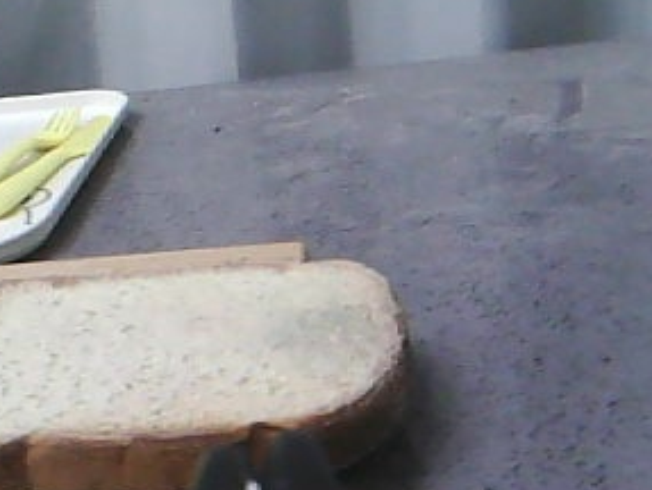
Query: Quick one: depth of the point at (648, 212)?
Result: approx. 46.3 cm
Query: Camera distance of the point at (107, 157)?
Result: approx. 61.7 cm
Query: Length of the straight line joining the point at (389, 466) and the point at (353, 132)?
Result: approx. 32.3 cm
Query: Along the viewing direction, how far away is the point at (614, 112)?
Result: approx. 59.0 cm
Query: Report the depth value at the point at (587, 187).
Result: approx. 49.8 cm
Query: distance from camera to the point at (123, 193)?
Result: approx. 55.8 cm
